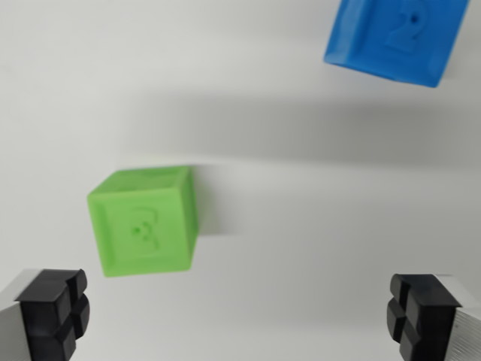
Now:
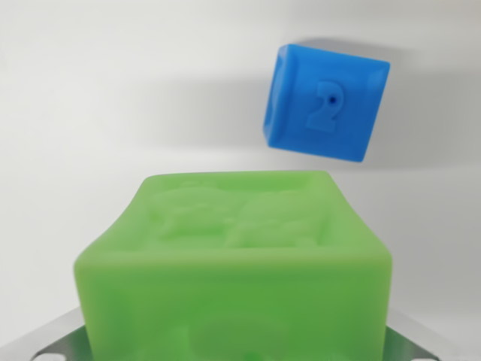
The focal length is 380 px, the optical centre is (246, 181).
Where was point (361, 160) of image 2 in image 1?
[435, 86]
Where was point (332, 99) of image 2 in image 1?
[414, 18]
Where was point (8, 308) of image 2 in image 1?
[38, 232]
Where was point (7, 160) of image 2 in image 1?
[55, 71]
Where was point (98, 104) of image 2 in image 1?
[158, 18]
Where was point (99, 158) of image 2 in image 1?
[152, 77]
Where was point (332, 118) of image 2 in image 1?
[412, 37]
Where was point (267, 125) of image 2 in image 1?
[335, 48]
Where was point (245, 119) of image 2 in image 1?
[306, 48]
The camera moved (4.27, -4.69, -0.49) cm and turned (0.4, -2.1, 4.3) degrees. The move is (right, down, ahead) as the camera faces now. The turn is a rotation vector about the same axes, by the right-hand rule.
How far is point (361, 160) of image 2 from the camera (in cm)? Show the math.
In image 1: (435, 86)
Lens distortion: small
Without the rotation = (435, 86) rotated by (-0.4, 2.1, -4.3) degrees = (445, 72)
Disparity in y = 72 - 160 = -88 px
Pixels from centre = 72 - 181 = -109 px
Depth = (focal length × move down - pixels from centre × move ahead) / disparity = (380 × (-4.69) - (-109) × (-0.49)) / (-88) = (-1782.2 - 53.41) / (-88) = -1835.61 / (-88) = 20.9 cm
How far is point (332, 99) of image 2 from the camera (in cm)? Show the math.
In image 1: (414, 18)
Lens distortion: small
Without the rotation = (414, 18) rotated by (-0.4, 2.1, -4.3) degrees = (417, 6)
Disparity in y = 6 - 99 = -93 px
Pixels from centre = 6 - 181 = -175 px
Depth = (focal length × move down - pixels from centre × move ahead) / disparity = (380 × (-4.69) - (-175) × (-0.49)) / (-93) = (-1782.2 - 85.75) / (-93) = -1867.95 / (-93) = 20.1 cm
